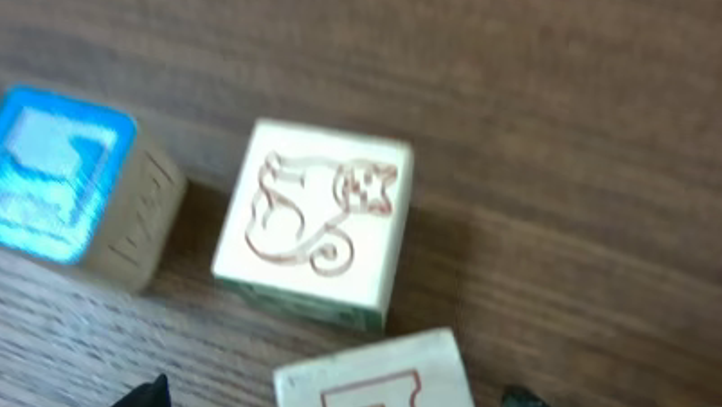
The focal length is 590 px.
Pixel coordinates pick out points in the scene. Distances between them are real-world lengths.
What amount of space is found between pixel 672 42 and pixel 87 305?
6.00 inches

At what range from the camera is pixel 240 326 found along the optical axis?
0.13 meters

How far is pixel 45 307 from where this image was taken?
0.13 m

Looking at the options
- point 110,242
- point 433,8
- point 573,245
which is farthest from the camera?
point 433,8

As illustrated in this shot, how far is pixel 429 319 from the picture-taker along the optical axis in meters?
0.12

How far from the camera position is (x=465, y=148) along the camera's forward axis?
0.453ft

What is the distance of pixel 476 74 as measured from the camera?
14.5cm

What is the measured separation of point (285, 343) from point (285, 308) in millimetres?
10

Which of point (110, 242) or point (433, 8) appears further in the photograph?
point (433, 8)

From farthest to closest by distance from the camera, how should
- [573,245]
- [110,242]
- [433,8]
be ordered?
[433,8] > [573,245] > [110,242]

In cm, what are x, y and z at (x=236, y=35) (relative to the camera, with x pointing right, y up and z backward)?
(-3.3, 4.4, -15.1)

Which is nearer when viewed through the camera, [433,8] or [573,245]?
[573,245]

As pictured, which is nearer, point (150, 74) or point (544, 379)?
point (544, 379)

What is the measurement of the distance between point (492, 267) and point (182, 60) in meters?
0.09

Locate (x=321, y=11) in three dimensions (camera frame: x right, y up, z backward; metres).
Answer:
(-0.010, 0.050, -0.152)

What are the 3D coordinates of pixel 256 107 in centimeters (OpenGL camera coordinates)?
(-2.6, 2.4, -14.4)

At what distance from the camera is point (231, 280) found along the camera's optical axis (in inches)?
4.06

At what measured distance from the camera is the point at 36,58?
0.15m

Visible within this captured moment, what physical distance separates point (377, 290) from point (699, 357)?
0.07 metres

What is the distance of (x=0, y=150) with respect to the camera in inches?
4.26

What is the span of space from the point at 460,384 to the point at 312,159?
46 mm

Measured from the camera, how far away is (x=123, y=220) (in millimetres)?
112

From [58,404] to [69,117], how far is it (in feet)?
0.20
